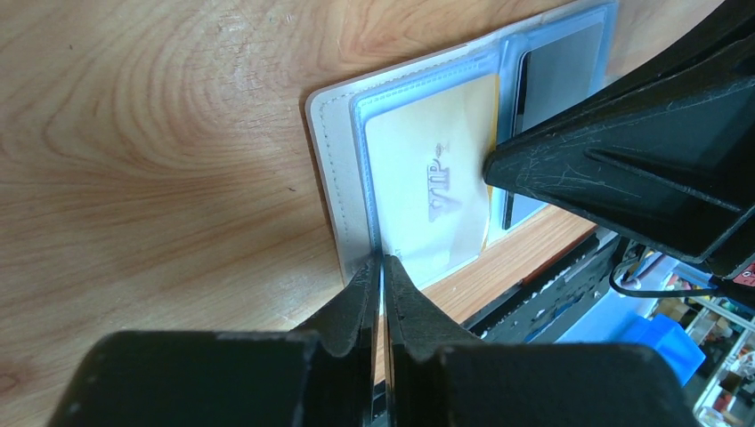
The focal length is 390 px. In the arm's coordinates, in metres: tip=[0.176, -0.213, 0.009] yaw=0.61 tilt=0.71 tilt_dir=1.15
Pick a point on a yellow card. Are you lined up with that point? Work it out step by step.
Yellow card: pixel (431, 138)
Going straight down, the gripper lands at: (372, 255)
Gap right in the image ≈ 0.019 m
Gap up in the image ≈ 0.046 m
Image right, in the arm's axes = (cos(yaw), sin(yaw)) = (cos(0.61), sin(0.61)) = (0.820, 0.573)
Image up, in the arm's axes = (-sin(yaw), cos(yaw)) = (-0.573, 0.820)
Move = gap right × image right + gap up × image up = 0.019 × (0.820, 0.573) + 0.046 × (-0.573, 0.820) = (-0.011, 0.049) m
Goal = tip + move = (0.176, -0.213) + (-0.011, 0.049) = (0.165, -0.164) m
Length of the move = √((-0.011)² + 0.049²) = 0.050 m
Lined up (within 0.02 m)? 0.050 ≥ 0.02, so no
